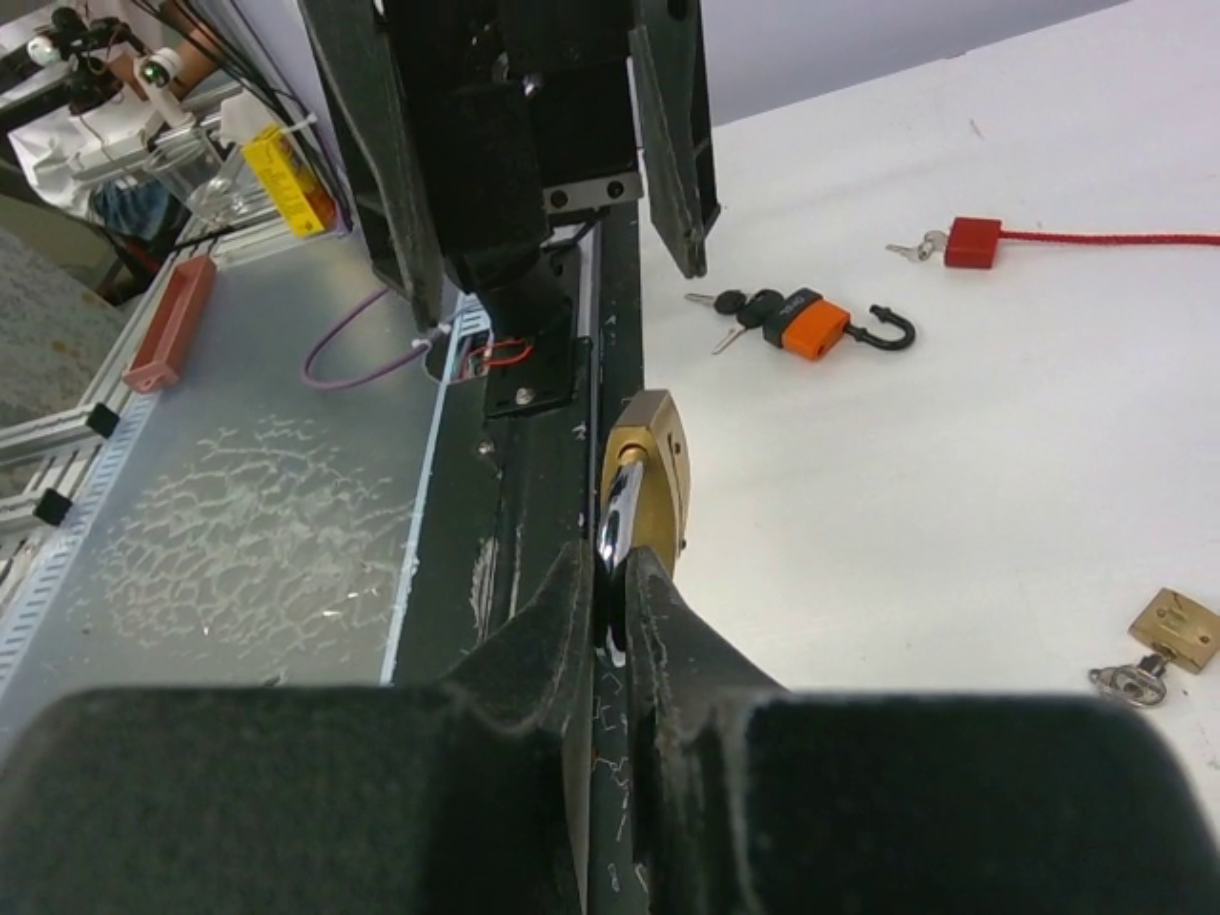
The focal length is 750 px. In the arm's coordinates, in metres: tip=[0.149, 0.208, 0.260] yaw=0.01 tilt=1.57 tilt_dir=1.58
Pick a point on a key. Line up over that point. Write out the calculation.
Key: at (765, 304)
Spot straight below the gripper: (789, 849)
Error right in the picture ≈ 0.034 m, after correcting for the viewing angle (in raw pixels, the point is left of the landing spot)
Error up in the picture ≈ 0.348 m
Picture right, in the arm's axes = (cos(yaw), sin(yaw)) = (cos(0.01), sin(0.01)) = (1.000, 0.010)
Picture up, in the arm's axes = (-sin(yaw), cos(yaw)) = (-0.010, 1.000)
Move = error right × picture right + error up × picture up = 0.034 × (1.000, 0.010) + 0.348 × (-0.010, 1.000) = (0.031, 0.348) m
Goal = tip + move = (0.149, 0.208) + (0.031, 0.348) = (0.180, 0.556) m
Length of the move = √(0.031² + 0.348²) = 0.349 m
Lined up before the move (within 0.02 m)? 0.349 ≥ 0.02, so no
